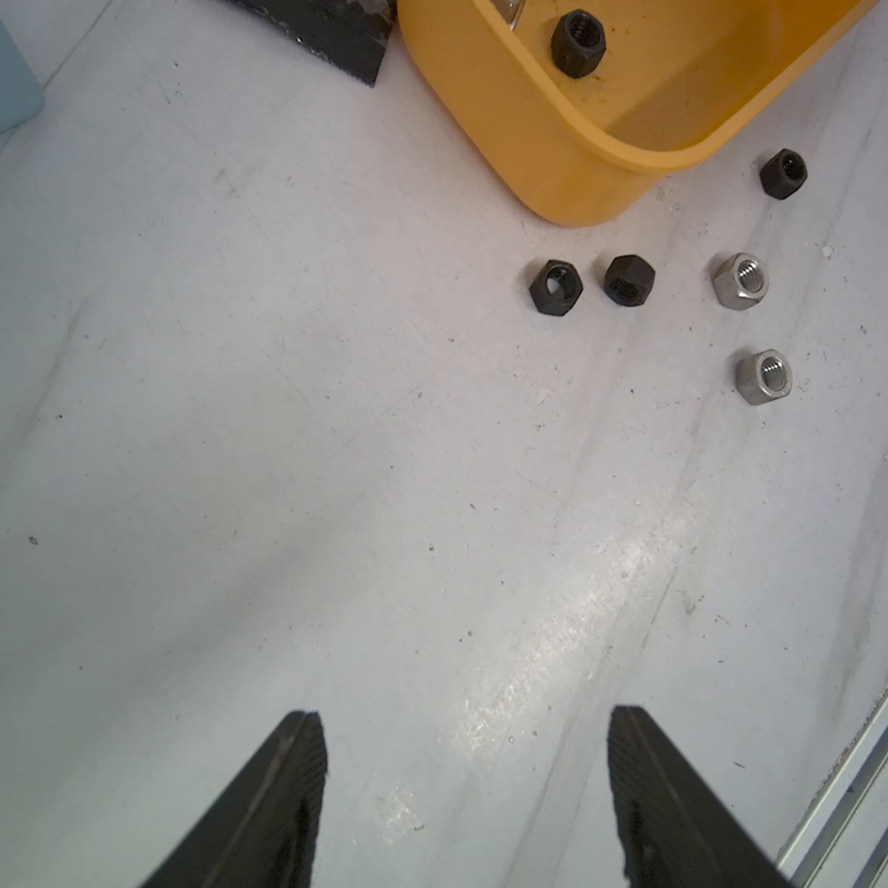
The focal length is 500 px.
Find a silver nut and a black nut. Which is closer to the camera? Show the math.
Silver nut: at (741, 279), depth ≈ 26.1 cm
Black nut: at (554, 288), depth ≈ 23.4 cm
Depths: 23.4 < 26.1
Closer to the camera: black nut
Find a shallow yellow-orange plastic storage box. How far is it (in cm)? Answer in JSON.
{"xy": [579, 143], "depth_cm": 18.0}
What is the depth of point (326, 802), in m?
0.185
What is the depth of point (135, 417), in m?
0.183
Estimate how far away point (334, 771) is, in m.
0.187
